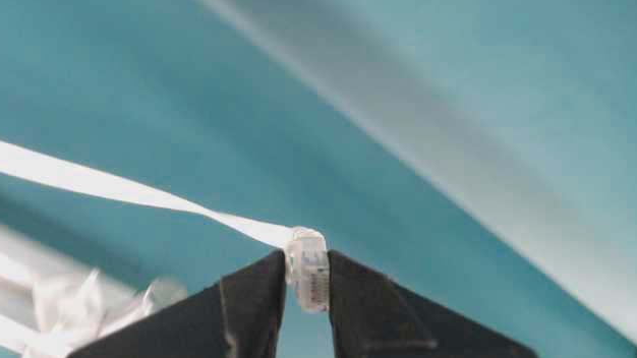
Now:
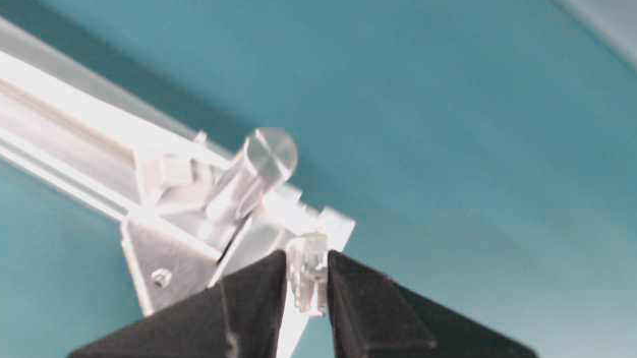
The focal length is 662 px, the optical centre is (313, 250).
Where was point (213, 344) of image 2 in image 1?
on the gripper
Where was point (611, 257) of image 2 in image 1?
hidden
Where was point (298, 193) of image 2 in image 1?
hidden
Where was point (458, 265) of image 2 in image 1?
[301, 351]
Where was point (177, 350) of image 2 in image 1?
on the gripper
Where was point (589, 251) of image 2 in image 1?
hidden
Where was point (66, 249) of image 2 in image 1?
out of view
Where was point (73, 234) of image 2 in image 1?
out of view
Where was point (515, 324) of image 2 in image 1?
out of view
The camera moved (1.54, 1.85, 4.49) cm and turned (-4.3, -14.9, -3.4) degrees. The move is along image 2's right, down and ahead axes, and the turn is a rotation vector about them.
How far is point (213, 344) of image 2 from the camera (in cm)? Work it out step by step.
In image 1: it moves with the camera, so can't triangulate
Estimated depth ≈ 9.5 cm
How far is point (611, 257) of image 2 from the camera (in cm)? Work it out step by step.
In image 1: hidden, so can't triangulate
Estimated depth ≈ 25.7 cm
